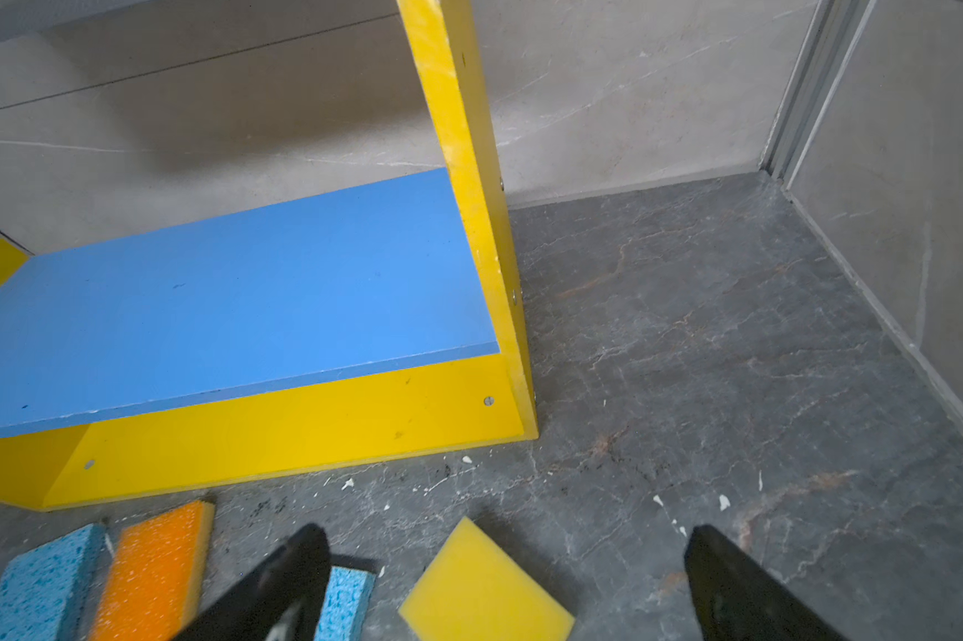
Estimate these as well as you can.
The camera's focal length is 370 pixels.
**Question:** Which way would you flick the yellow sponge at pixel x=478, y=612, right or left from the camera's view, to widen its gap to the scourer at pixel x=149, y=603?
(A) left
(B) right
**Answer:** B

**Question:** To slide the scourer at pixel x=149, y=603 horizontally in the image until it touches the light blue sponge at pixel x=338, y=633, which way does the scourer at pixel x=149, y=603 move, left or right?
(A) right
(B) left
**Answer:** A

